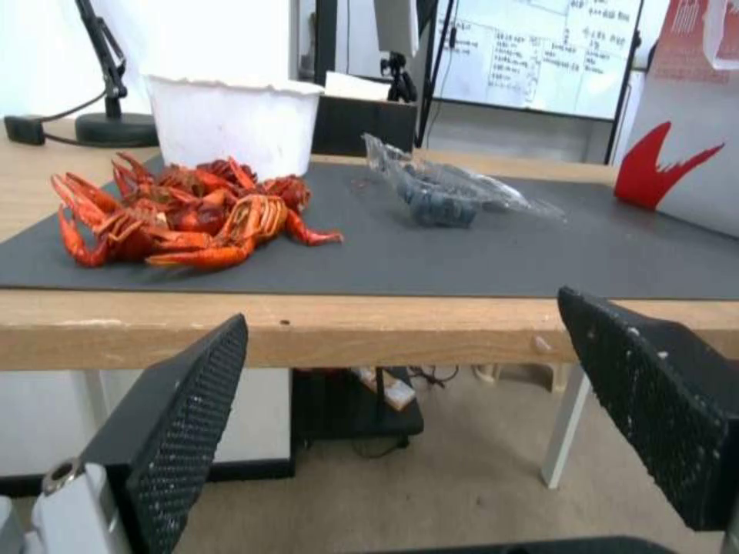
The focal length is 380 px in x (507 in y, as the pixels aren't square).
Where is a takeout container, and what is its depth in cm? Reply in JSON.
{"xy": [260, 124], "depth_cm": 43.0}
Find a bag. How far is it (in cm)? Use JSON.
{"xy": [678, 171], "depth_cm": 52.0}
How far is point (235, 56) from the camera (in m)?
0.758
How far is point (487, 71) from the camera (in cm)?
250.6
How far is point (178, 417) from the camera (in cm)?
7.7
